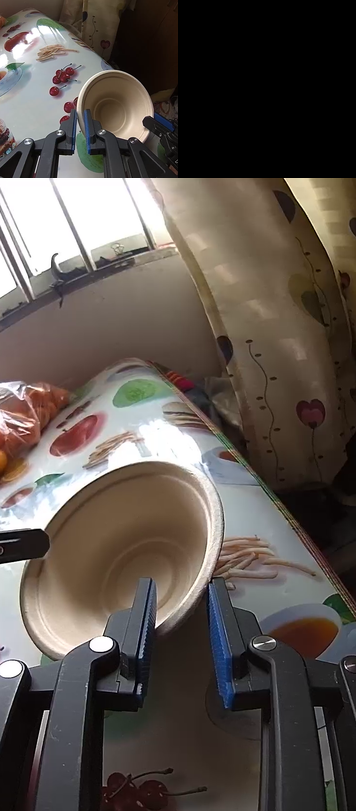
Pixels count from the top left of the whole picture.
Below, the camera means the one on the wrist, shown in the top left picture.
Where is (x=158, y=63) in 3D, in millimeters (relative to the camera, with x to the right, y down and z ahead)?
(531, -189, 643)

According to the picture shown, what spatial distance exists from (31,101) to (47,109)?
3.1cm

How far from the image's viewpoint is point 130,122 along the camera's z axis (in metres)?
0.173

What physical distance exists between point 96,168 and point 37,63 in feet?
0.763

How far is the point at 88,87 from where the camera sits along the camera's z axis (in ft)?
0.479

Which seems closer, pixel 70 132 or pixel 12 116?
pixel 70 132

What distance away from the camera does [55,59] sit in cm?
20.7

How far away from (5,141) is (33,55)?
185 millimetres

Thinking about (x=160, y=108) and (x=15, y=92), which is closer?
(x=15, y=92)

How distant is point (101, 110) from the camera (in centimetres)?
18.1

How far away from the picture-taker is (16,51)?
191 mm

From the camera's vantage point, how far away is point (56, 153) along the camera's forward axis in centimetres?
6.1

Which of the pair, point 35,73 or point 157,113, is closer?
point 157,113

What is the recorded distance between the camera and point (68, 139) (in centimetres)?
7.5

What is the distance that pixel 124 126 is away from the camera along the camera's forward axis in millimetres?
175

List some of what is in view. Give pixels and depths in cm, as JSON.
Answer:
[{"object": "beige pulp bowl", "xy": [115, 106], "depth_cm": 18.9}, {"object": "tabletop", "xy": [26, 101], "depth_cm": 15.3}]

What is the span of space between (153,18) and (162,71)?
0.400m

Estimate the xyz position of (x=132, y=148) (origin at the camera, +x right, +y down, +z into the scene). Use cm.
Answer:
(3.2, 4.2, 6.1)
